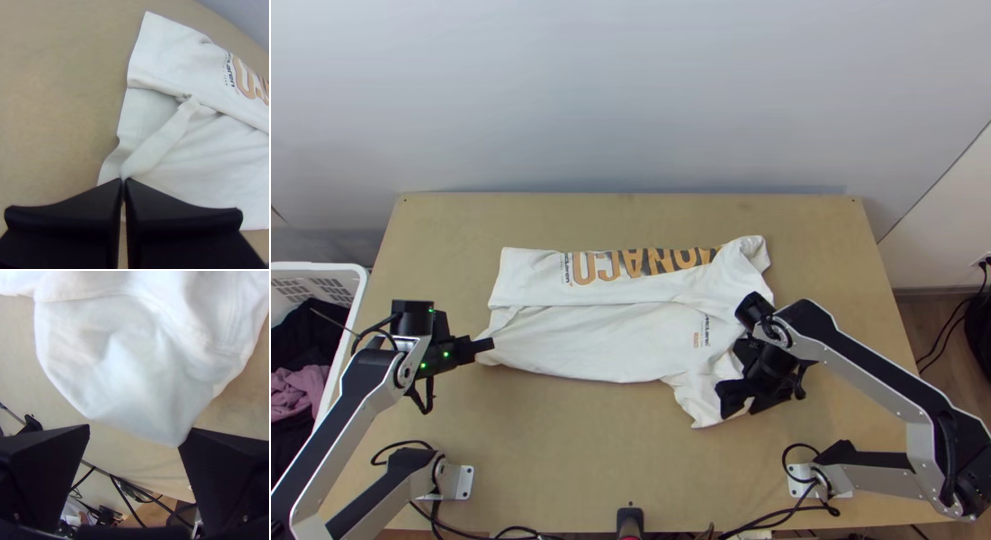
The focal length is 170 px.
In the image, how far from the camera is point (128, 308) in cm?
10.6

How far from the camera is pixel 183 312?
0.305ft

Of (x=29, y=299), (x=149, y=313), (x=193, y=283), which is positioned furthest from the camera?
(x=29, y=299)

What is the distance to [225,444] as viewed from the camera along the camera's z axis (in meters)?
0.064

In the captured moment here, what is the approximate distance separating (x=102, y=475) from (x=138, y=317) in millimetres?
278

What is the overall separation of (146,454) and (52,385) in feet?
0.503

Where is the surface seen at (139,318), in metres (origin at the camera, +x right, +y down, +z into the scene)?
(0.004, -0.059, 0.106)

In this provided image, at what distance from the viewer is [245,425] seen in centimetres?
14.4

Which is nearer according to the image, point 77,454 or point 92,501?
point 77,454

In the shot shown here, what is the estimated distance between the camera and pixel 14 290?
0.456 feet

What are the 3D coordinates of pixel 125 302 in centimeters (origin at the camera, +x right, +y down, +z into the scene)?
(-0.6, -7.2, 10.5)

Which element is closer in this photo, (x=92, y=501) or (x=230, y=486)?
(x=230, y=486)

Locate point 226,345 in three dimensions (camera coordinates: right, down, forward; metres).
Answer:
(0.060, -0.037, 0.095)

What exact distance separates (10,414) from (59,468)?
36.6 centimetres

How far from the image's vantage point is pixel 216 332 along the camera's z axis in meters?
0.093

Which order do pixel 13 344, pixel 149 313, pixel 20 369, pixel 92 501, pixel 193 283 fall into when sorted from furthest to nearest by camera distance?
1. pixel 92 501
2. pixel 20 369
3. pixel 13 344
4. pixel 149 313
5. pixel 193 283

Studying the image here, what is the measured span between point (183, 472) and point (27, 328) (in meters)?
0.278

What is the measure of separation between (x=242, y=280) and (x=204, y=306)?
34 millimetres

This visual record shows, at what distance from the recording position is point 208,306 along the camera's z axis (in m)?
0.088

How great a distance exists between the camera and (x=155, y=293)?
0.095 metres

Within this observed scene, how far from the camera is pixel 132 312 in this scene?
106mm

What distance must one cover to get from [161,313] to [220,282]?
0.047 metres

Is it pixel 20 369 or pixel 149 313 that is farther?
pixel 20 369
